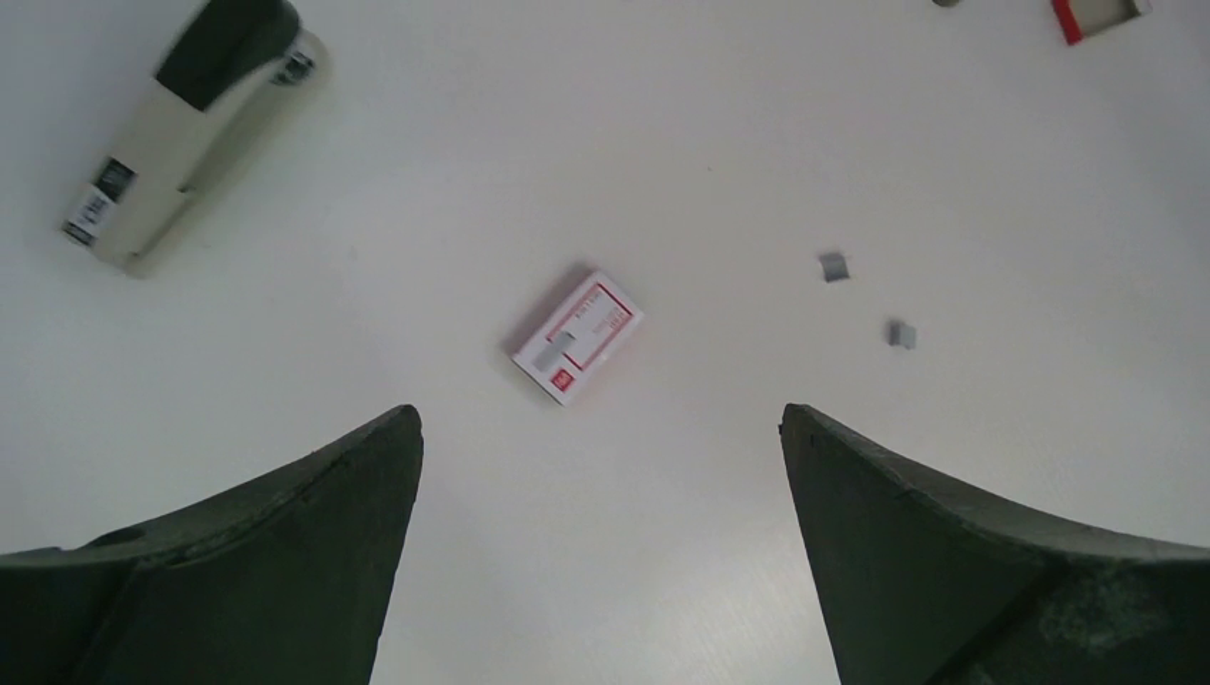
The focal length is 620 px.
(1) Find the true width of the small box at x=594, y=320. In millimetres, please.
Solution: approximately 38 mm
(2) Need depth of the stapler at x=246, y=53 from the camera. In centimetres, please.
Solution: approximately 27.2 cm
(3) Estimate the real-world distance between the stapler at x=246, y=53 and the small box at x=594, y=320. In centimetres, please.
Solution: approximately 20.4 cm
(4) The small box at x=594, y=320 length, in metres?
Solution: approximately 0.068 m
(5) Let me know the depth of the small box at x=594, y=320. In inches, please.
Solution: approximately 13.3 in
